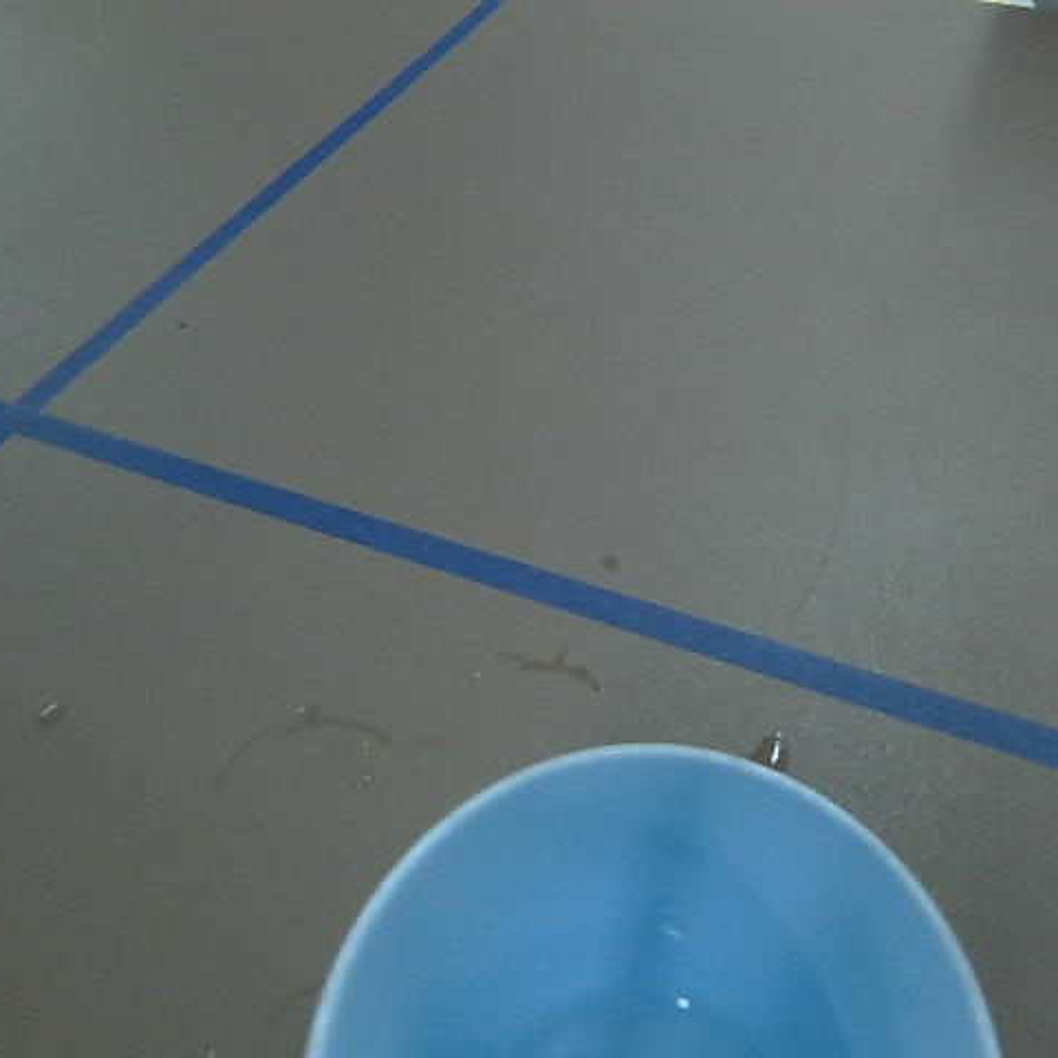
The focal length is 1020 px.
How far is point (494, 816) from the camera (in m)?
0.14
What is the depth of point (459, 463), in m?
0.29
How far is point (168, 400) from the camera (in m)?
0.32
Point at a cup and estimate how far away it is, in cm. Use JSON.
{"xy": [629, 902], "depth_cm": 16.6}
